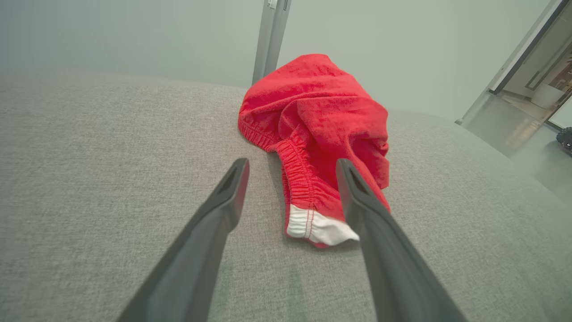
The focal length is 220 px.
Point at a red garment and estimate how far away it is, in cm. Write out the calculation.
Position in the image: (313, 119)
Edges: (282, 169), (385, 122)
Apparent size = sqrt((385 - 282)^2 + (169 - 122)^2) = 113 px
True size: about 9.9 cm
Distance from the camera = focal length * true size / apparent size = 220 * 9.9 / 113 = 19.3 cm
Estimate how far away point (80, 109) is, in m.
0.216
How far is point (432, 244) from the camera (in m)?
0.199
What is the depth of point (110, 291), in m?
0.116
